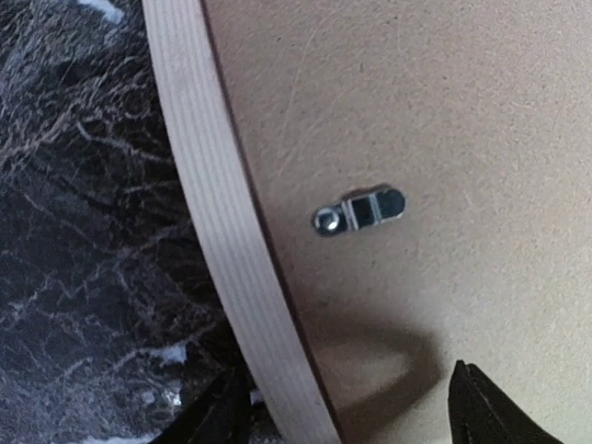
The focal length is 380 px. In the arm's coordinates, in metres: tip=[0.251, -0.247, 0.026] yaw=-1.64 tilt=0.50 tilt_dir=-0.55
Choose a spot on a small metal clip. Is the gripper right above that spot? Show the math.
Small metal clip: pixel (376, 207)
Going straight down, the gripper lands at: (341, 371)
Offset right in the picture ≈ 0.010 m
Offset up in the picture ≈ 0.049 m
Picture right, in the arm's axes = (cos(yaw), sin(yaw)) = (cos(-1.64), sin(-1.64)) = (-0.069, -0.998)
Picture up, in the arm's axes = (-sin(yaw), cos(yaw)) = (0.998, -0.069)
Move = offset right × picture right + offset up × picture up = 0.010 × (-0.069, -0.998) + 0.049 × (0.998, -0.069) = (0.048, -0.013) m
Target = tip + move = (0.251, -0.247) + (0.048, -0.013) = (0.299, -0.260) m
Distance to move = √(0.048² + (-0.013)²) = 0.050 m
Lined up (within 0.02 m)? 0.050 ≥ 0.02, so no
